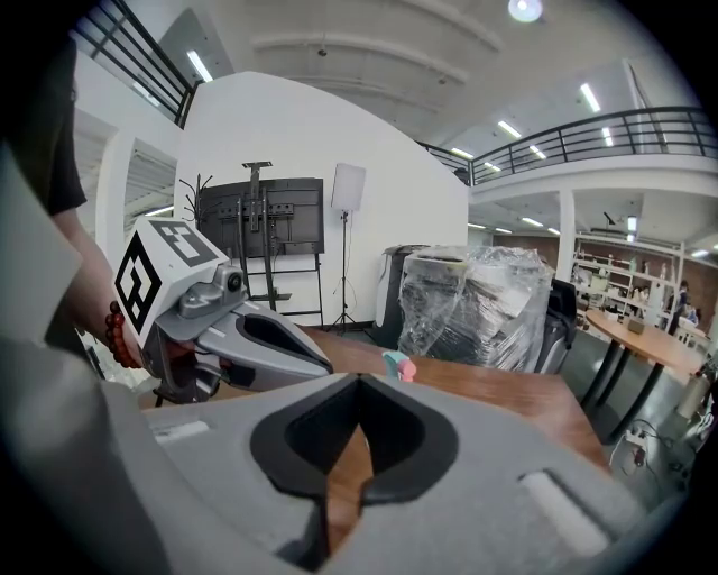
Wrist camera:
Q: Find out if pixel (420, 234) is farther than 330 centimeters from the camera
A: no
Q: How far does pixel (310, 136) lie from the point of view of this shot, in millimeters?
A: around 1260 millimeters
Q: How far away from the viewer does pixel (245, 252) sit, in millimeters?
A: around 1187 millimeters
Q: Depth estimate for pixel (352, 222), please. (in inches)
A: around 62.0 inches
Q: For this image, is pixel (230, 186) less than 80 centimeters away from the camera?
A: no
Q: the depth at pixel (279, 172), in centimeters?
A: around 125.4 centimeters
